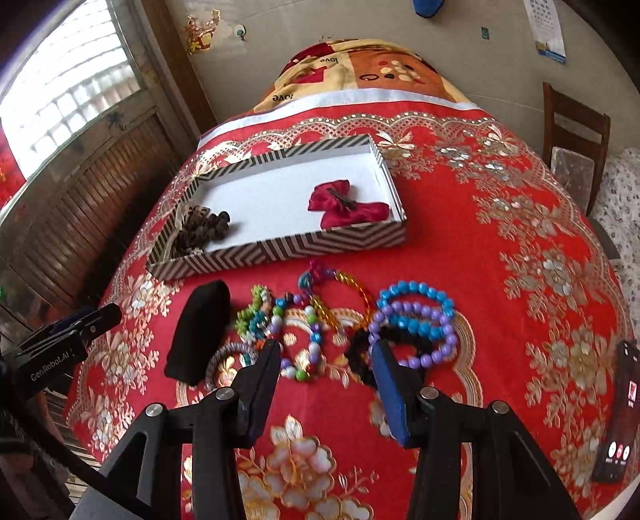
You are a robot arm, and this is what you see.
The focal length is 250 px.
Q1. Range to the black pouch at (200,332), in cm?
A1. Roughly 20.7 centimetres

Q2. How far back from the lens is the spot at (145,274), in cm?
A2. Roughly 32.3 centimetres

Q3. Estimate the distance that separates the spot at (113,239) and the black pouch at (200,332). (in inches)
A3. Roughly 19.9 inches

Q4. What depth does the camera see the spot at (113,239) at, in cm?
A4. Roughly 45.0 centimetres

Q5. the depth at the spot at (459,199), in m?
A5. Roughly 0.271 metres

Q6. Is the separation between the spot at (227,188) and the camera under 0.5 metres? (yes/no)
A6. Yes

